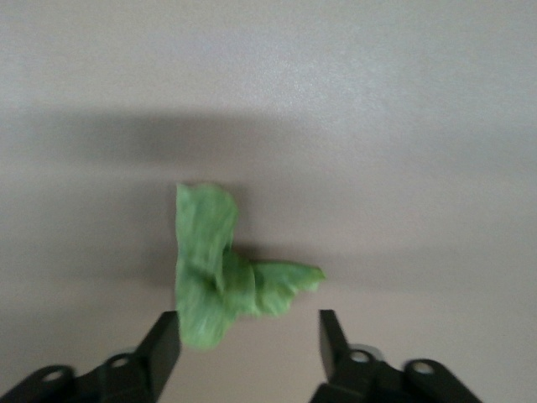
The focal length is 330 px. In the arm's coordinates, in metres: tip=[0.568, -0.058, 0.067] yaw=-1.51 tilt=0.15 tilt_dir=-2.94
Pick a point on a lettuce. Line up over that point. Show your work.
Lettuce: at (219, 269)
Where the gripper would land: (251, 267)
Gap right in the image ≈ -0.021 m
Gap up in the image ≈ 0.003 m
Image right, in the arm's axes = (cos(yaw), sin(yaw)) = (cos(-1.51), sin(-1.51)) = (0.061, -0.998)
Image up, in the arm's axes = (-sin(yaw), cos(yaw)) = (0.998, 0.061)
Move = gap right × image right + gap up × image up = -0.021 × (0.061, -0.998) + 0.003 × (0.998, 0.061) = (0.002, 0.021) m
Target = tip + move = (0.568, -0.058) + (0.002, 0.021) = (0.570, -0.037) m
Length of the move = √(0.002² + 0.021²) = 0.021 m
Already lined up (within 0.02 m)? 0.021 ≥ 0.02, so no
